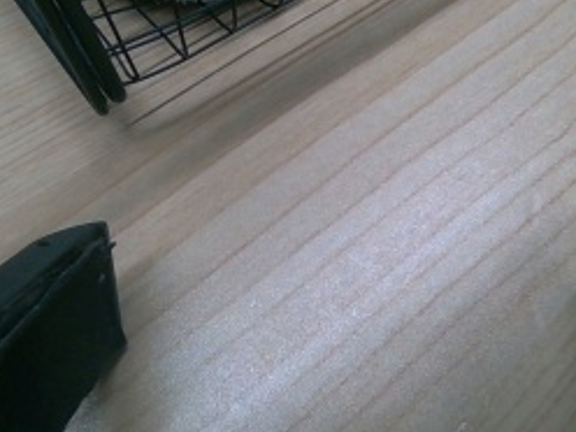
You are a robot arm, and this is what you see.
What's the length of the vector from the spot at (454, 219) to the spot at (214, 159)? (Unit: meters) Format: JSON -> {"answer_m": 0.055}
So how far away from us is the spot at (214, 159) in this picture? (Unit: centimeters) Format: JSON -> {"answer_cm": 11.6}
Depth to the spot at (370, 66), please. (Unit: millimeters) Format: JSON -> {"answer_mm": 126}
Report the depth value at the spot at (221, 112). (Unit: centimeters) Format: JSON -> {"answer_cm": 12.2}
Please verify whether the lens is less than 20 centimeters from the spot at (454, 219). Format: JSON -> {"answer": true}
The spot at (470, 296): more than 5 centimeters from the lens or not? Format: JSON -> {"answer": true}
